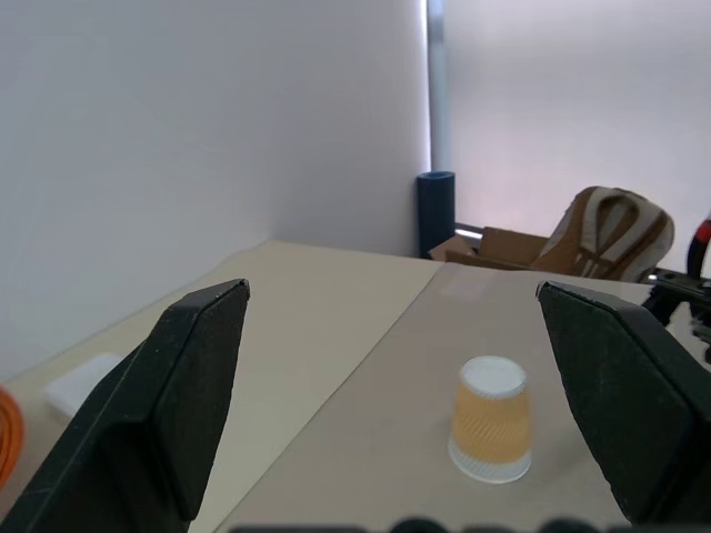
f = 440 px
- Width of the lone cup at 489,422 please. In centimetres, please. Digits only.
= 6.3
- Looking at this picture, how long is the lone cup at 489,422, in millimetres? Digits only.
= 102
